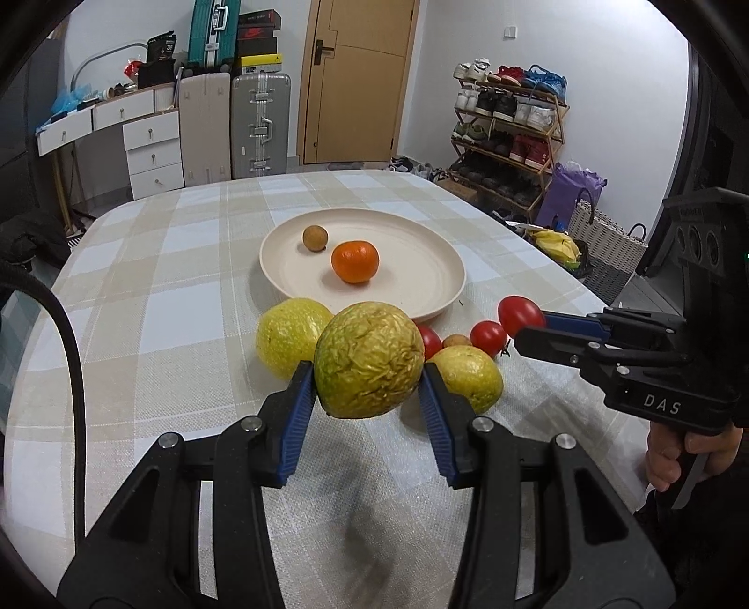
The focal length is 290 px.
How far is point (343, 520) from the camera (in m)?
0.134
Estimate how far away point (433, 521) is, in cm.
13.7
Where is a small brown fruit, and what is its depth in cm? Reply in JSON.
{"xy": [314, 238], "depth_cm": 34.6}
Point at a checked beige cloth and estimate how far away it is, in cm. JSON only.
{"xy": [178, 300], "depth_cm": 26.3}
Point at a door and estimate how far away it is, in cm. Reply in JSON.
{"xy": [356, 80], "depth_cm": 266.2}
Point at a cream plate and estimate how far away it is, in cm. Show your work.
Pixel: (412, 300)
Opposite edges: (259, 251), (466, 274)
Size in pixels = sqrt((466 - 259)^2 + (274 - 251)^2) = 208 px
Real size: about 23.9 cm
Distance from the camera = focal length * real size / size in pixels = 290 * 23.9 / 208 = 33.3 cm
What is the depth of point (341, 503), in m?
0.144
